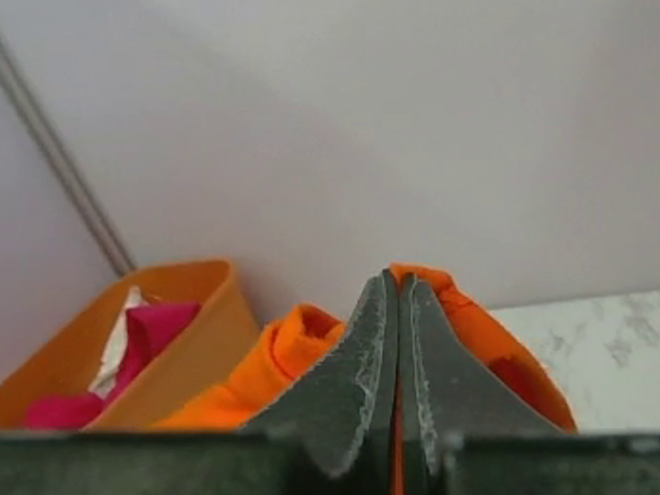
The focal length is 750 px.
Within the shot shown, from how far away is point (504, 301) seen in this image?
1.022 m

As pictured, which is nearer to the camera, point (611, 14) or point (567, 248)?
point (611, 14)

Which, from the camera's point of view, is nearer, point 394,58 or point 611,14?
point 611,14

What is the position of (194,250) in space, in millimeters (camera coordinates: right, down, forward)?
(-209, 2, 1202)

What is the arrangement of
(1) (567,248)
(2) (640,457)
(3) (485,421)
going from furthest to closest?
(1) (567,248)
(3) (485,421)
(2) (640,457)

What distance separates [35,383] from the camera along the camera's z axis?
1.114m

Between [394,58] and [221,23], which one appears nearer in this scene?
[394,58]

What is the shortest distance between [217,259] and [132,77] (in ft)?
0.944

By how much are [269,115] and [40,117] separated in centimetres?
38.9

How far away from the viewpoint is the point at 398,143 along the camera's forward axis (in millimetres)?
946

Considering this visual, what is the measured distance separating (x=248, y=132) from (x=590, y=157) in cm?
45.8

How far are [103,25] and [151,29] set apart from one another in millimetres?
75

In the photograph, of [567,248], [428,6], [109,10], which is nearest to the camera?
[428,6]

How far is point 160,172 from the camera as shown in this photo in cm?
113.3

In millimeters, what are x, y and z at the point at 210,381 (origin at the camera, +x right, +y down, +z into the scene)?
(-156, 176, 1026)

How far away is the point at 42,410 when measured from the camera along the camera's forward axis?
1080 millimetres

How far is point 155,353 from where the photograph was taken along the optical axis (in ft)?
3.133

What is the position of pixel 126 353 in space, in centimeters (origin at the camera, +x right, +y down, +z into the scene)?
(-26.3, 13.6, 101.4)

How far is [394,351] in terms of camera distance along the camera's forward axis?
105 millimetres

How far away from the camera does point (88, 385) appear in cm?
118.1

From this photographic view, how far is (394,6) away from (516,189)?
0.889 feet

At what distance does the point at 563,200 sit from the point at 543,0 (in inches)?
9.92

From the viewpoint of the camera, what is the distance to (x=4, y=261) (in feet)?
3.633
